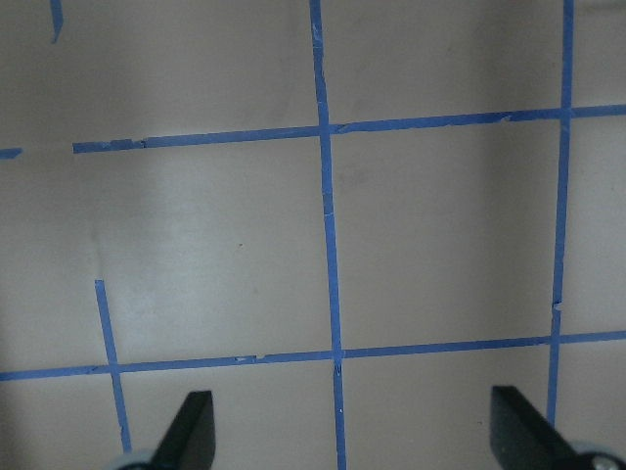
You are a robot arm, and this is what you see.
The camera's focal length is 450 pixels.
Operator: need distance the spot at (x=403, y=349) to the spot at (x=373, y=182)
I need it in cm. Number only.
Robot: 18.5
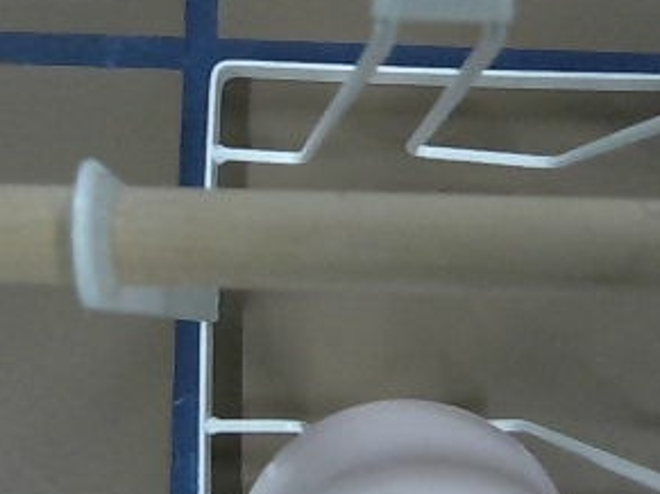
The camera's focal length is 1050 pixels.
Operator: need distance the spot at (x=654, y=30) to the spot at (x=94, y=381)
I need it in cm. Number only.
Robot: 19.6
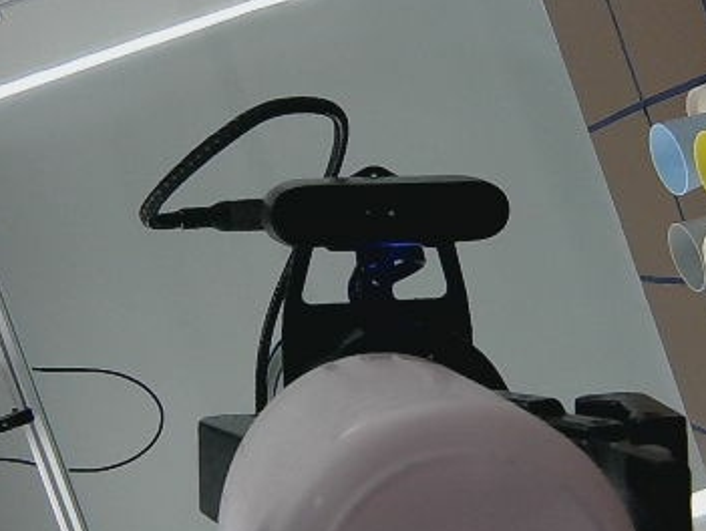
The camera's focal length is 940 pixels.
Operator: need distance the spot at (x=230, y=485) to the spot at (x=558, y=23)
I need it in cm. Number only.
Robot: 127.6
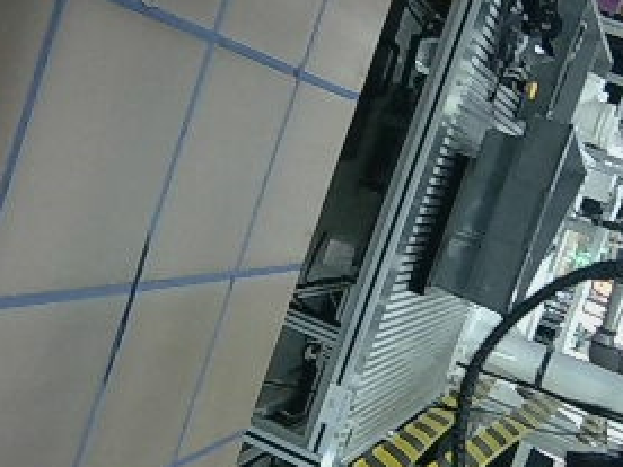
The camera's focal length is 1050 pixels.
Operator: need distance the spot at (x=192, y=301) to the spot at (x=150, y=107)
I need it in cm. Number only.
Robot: 29.3
